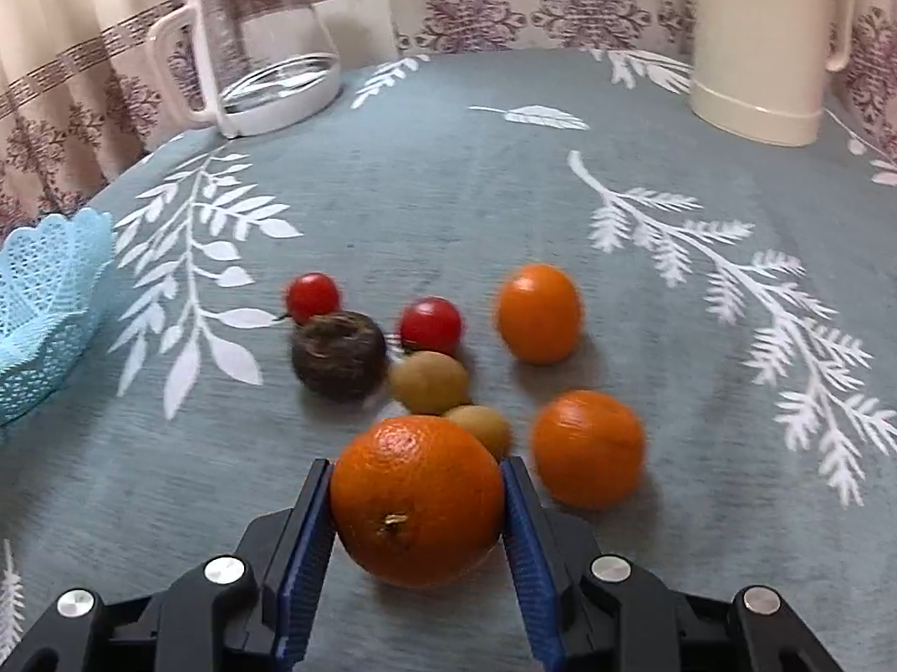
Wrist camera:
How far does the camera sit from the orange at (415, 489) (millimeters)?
97 mm.
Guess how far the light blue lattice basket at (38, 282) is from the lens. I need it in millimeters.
327 mm.
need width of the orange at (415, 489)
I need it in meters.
0.036 m.
